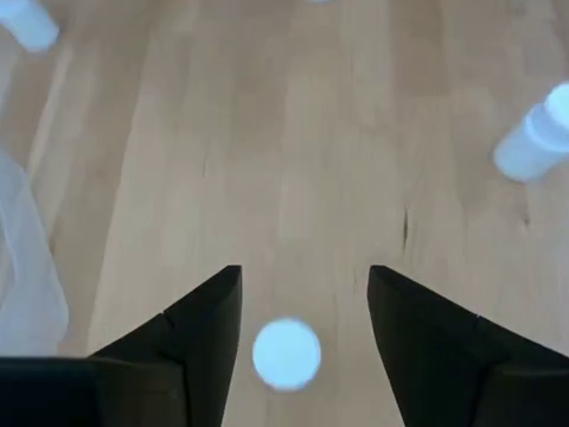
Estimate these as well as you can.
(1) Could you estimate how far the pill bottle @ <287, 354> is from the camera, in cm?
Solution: 20.3
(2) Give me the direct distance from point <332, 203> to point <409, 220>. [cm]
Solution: 5.9
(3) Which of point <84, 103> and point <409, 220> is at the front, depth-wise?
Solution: point <409, 220>
